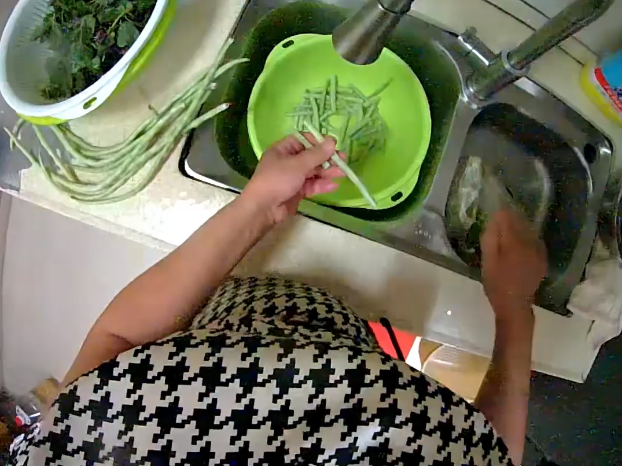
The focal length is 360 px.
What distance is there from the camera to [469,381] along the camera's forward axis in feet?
1.792

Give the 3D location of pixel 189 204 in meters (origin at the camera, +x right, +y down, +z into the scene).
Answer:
(-0.177, -0.044, 0.499)

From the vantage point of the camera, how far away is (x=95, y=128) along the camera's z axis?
48.0 centimetres

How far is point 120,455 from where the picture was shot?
14.5cm

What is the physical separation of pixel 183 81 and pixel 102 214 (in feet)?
0.791

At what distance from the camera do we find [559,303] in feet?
1.769

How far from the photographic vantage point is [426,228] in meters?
0.551

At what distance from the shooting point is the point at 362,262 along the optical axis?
50.9cm

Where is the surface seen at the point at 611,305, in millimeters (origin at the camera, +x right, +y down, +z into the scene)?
(599, 124, 503)

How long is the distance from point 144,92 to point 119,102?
45 millimetres

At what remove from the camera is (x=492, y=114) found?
1.861 feet

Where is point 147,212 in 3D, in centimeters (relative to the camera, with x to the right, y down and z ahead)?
(-24.6, -3.5, 49.5)

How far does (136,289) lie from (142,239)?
21.2cm

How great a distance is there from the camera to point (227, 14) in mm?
473

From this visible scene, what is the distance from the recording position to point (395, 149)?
67.7cm
